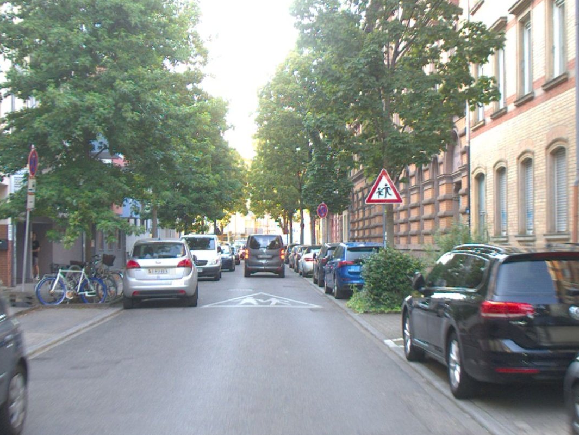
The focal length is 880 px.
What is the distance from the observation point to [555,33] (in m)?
20.8

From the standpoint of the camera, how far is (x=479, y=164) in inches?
1075

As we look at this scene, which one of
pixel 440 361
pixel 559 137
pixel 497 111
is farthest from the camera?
pixel 497 111

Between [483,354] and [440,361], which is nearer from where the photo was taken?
[483,354]

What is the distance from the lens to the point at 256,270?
3901 centimetres

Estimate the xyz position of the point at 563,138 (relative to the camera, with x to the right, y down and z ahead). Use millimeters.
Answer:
(6162, -1700, 19749)

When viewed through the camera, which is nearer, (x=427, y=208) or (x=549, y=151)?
(x=549, y=151)

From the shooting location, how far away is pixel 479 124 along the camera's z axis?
27064 millimetres

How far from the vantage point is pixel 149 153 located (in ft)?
75.3

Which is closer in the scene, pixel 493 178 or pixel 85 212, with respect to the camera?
pixel 85 212

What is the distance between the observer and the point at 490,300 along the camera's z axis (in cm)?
792

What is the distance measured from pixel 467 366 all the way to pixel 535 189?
14.3 meters

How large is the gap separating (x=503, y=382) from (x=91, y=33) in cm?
1603

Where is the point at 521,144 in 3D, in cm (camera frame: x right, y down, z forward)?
(606, -183, 2298)

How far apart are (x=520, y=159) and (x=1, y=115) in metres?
15.9

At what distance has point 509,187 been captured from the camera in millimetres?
24056

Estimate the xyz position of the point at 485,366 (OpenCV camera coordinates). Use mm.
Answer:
(1763, 1272, 7859)

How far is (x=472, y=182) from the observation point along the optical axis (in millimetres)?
28157

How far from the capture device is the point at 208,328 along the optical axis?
15947mm

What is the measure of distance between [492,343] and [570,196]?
40.6ft

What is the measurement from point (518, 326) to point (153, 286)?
545 inches

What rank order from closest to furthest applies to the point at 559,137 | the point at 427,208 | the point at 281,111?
the point at 559,137 < the point at 427,208 < the point at 281,111

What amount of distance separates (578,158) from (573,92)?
4.72 ft
